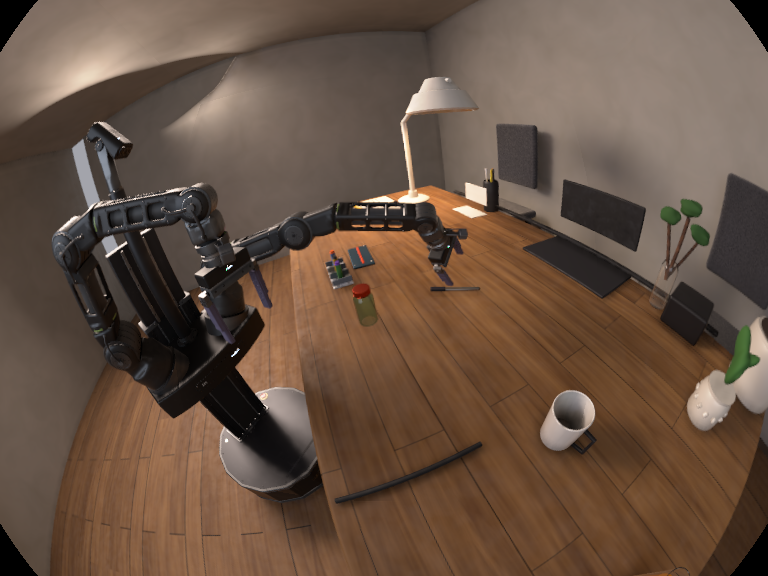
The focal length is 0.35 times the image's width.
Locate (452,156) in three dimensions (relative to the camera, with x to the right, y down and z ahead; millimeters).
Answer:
(903, -1734, 3217)

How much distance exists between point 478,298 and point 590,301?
1.388ft

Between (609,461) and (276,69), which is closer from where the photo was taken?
(609,461)

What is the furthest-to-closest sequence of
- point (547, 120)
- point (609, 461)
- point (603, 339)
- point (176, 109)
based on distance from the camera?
point (176, 109) > point (547, 120) > point (603, 339) > point (609, 461)

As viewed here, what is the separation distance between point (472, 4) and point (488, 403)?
10.948 feet

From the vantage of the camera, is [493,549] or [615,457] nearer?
[493,549]

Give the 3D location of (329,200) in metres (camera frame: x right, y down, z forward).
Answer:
(-0.690, -1.107, 3.269)

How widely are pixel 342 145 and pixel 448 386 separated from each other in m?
3.14

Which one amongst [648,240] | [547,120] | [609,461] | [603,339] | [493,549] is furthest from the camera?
[547,120]

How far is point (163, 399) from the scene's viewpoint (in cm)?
52.4

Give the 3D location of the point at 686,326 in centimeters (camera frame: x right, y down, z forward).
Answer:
(98.5, 12.5, 47.7)

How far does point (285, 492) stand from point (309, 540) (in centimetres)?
28.0

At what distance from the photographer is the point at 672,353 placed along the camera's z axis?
1.572 ft

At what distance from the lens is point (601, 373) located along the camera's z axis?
0.53 m

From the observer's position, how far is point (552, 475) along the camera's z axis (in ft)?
1.24

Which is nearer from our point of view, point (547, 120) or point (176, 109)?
point (547, 120)

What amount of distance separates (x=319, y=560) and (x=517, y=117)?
335.0 centimetres

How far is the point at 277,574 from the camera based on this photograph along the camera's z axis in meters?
0.64

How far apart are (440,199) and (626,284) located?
55.80 inches

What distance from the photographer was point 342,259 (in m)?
1.25

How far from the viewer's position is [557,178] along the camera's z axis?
1.83 meters

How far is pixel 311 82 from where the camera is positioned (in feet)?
8.05

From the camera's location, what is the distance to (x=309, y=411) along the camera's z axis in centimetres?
62.0
